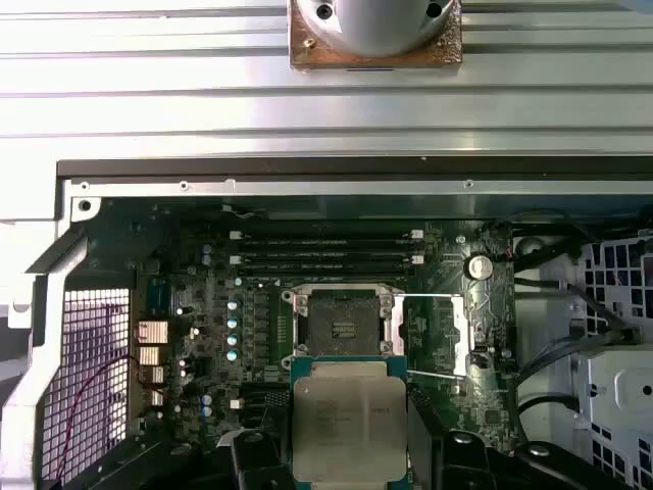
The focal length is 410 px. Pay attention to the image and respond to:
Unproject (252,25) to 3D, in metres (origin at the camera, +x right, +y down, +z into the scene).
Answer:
(-0.068, -0.211, 0.378)

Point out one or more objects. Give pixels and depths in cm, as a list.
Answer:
- cpu cover (461, 331): 29.1 cm
- green board (205, 277): 34.3 cm

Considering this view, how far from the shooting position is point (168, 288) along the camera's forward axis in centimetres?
34.1

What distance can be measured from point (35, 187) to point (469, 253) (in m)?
0.302

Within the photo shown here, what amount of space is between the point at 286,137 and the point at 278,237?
0.097 m

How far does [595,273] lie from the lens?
0.328m

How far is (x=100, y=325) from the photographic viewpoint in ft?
0.877

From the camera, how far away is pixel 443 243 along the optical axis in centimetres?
34.0

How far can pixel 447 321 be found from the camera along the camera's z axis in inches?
13.22

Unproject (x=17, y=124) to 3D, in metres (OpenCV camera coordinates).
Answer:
(-0.286, -0.117, 0.373)

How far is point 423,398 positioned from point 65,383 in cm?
20.7

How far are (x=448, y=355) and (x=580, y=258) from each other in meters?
0.144

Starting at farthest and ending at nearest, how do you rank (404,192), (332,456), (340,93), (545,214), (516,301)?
1. (340,93)
2. (516,301)
3. (545,214)
4. (404,192)
5. (332,456)

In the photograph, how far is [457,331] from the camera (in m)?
0.297

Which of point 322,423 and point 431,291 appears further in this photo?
point 431,291

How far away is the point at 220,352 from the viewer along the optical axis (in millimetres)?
337

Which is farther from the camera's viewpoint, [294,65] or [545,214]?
[294,65]

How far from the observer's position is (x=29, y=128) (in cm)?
37.3
